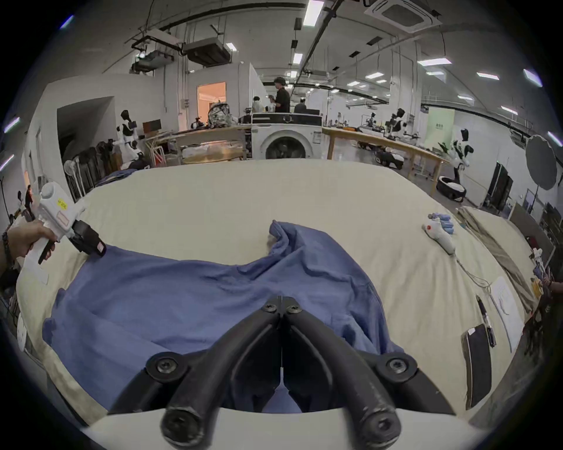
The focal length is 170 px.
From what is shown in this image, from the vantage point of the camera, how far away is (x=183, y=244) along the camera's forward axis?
1.033ft

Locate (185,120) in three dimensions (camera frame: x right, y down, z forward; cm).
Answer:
(-350.6, -382.3, 467.0)

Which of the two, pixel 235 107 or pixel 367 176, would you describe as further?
pixel 235 107

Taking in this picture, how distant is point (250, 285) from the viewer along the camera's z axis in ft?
0.76

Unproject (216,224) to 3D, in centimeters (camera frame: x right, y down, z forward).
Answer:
(-15.4, -0.2, 37.8)

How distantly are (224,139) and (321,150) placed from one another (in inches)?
35.91

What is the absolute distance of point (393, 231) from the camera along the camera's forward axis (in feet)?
1.20

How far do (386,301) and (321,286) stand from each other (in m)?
0.12

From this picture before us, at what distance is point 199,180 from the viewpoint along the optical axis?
626 millimetres

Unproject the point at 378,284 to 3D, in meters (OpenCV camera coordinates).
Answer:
(0.169, 0.104, 0.246)

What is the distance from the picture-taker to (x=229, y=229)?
361 mm

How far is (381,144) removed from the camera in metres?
1.28

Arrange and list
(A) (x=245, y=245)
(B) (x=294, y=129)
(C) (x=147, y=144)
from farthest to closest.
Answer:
(C) (x=147, y=144)
(B) (x=294, y=129)
(A) (x=245, y=245)

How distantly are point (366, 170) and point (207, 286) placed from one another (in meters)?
0.91

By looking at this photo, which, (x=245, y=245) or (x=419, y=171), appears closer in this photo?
(x=245, y=245)

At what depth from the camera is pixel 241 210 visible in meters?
0.43

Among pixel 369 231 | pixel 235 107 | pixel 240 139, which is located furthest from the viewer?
pixel 235 107

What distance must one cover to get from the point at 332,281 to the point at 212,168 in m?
0.77

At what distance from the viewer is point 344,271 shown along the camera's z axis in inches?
10.05

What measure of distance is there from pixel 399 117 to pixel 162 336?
4804 millimetres

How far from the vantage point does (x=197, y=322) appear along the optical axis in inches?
6.39

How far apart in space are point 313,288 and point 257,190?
389 mm

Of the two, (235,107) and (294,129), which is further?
(235,107)
